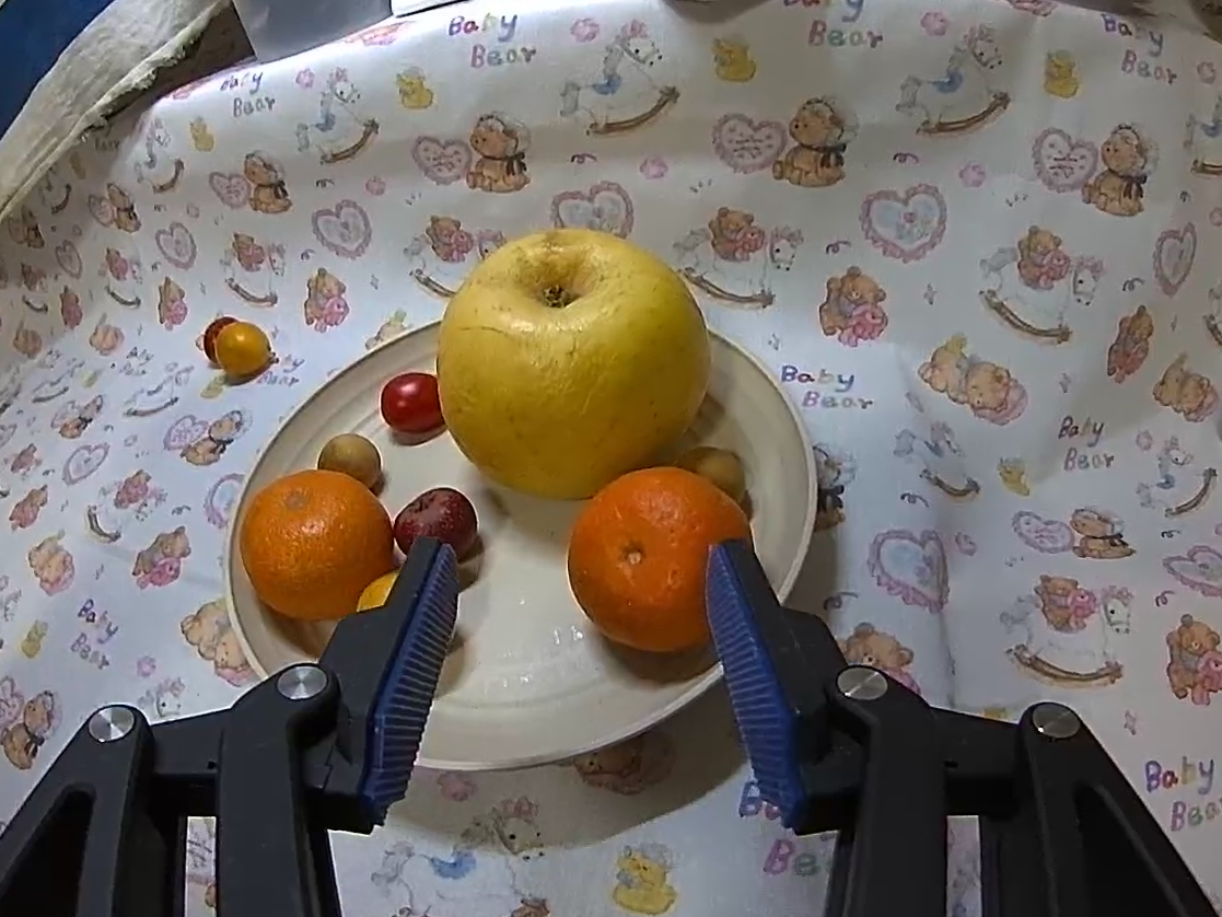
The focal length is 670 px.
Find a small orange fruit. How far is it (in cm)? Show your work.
Pixel: (647, 533)
Edge pixels: (617, 641), (685, 470)
Size in pixels = √((685 - 617)² + (641 - 470)²) = 184 px
Real size ≈ 4.8 cm
Distance from the camera = focal length · real size / size in pixels = 670 · 4.8 / 184 = 17.5 cm
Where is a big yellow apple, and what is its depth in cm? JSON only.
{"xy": [573, 350], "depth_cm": 18.3}
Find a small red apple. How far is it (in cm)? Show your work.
Pixel: (440, 513)
Edge pixels: (396, 516), (478, 524)
Size in pixels = √((478 - 396)² + (524 - 516)²) = 82 px
Real size ≈ 2.6 cm
Distance from the camera = focal length · real size / size in pixels = 670 · 2.6 / 82 = 21.2 cm
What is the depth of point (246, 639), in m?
0.17
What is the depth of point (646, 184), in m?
0.27
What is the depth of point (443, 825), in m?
0.15
